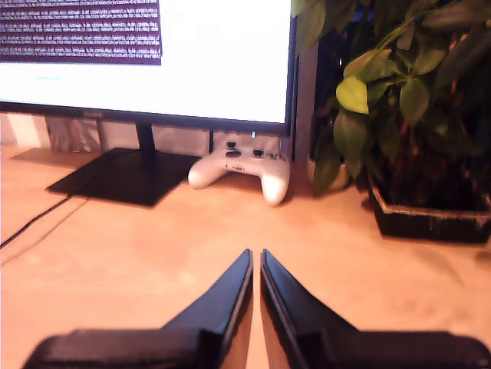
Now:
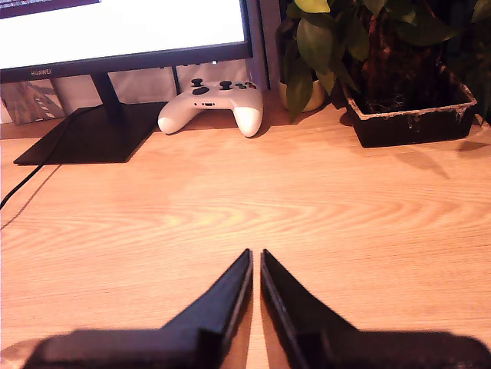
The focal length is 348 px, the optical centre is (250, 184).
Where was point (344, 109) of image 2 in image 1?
[367, 196]
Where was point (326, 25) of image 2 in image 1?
[362, 121]
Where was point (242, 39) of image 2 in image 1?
[283, 122]
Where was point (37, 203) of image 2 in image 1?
[60, 234]
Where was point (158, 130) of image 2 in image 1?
[186, 183]
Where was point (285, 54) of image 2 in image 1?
[319, 136]
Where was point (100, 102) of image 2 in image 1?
[138, 147]
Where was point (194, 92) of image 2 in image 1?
[227, 155]
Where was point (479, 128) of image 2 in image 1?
out of view
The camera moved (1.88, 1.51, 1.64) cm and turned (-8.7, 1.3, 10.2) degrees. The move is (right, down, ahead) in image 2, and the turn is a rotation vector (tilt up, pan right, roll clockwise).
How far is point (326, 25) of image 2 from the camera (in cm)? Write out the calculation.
Same point in image 1: (362, 121)
Lens distortion: small
Corrected for the turn = (362, 121) rotated by (8.7, -1.3, -10.2) degrees = (340, 46)
Parallax in y = 46 - 25 = 21 px
Pixels from centre = 46 - 184 = -138 px
Depth = (focal length * move down - pixels from centre * move ahead) / parallax = (348 * 1.51 - (-138) * 1.64) / 21 = (525.48 - (-226.32)) / 21 = 751.8 / 21 = 35.8 cm
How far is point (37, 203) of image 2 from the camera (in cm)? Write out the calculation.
Same point in image 1: (60, 234)
Lens distortion: small
Corrected for the turn = (60, 234) rotated by (8.7, -1.3, -10.2) degrees = (60, 215)
Parallax in x = 60 - 37 = 23 px
Pixels from centre = 60 - 250 = -190 px
Depth = (focal length * move right - pixels from centre * move ahead) / parallax = (348 * 1.88 - (-190) * 1.64) / 23 = (654.24 - (-311.6)) / 23 = 965.84 / 23 = 42.0 cm
